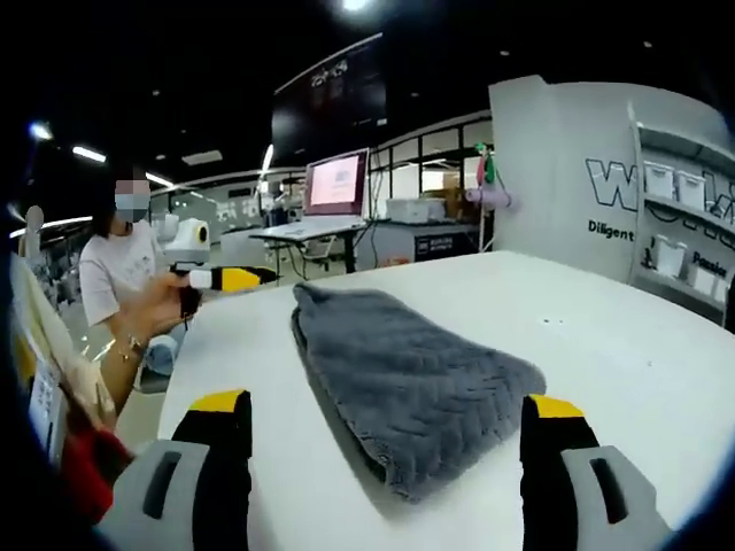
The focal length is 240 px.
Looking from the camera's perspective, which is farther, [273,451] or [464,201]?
[464,201]

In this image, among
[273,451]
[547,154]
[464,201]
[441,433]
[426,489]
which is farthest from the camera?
[464,201]

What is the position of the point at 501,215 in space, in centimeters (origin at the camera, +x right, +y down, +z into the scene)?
(134.9, -80.5, 241.7)

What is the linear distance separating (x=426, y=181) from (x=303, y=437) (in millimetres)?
4686

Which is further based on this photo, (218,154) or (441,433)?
(218,154)

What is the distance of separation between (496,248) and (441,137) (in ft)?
8.028

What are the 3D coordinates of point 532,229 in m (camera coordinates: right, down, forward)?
(1.632, -0.625, 2.213)

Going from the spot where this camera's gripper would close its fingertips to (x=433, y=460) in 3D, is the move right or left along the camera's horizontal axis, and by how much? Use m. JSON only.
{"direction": "right", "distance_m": 0.021}

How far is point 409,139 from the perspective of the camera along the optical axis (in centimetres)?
429.1

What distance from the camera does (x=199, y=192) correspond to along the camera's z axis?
14.615 ft

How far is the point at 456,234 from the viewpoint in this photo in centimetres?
246.4

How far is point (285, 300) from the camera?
0.500 metres

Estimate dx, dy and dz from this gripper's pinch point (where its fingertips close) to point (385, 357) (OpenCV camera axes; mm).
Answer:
(-7, 18, 115)

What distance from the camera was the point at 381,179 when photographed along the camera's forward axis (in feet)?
17.567

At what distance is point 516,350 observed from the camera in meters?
0.297

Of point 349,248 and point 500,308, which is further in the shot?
point 349,248

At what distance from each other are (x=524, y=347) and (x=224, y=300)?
61.9 centimetres

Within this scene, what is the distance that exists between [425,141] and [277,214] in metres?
3.067

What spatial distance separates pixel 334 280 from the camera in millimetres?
618

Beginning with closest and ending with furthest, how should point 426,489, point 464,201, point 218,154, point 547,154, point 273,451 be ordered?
point 426,489
point 273,451
point 547,154
point 464,201
point 218,154

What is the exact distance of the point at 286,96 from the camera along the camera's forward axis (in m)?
0.700

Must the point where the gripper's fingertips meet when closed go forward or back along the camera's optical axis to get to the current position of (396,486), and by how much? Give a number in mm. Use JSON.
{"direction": "back", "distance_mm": 21}

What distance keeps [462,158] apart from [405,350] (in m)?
4.041

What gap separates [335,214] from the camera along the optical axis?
791mm

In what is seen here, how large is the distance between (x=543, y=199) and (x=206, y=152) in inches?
225.63

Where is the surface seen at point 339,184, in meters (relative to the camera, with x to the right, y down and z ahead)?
(-0.144, -0.350, 0.769)

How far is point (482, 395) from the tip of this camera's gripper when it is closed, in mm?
87
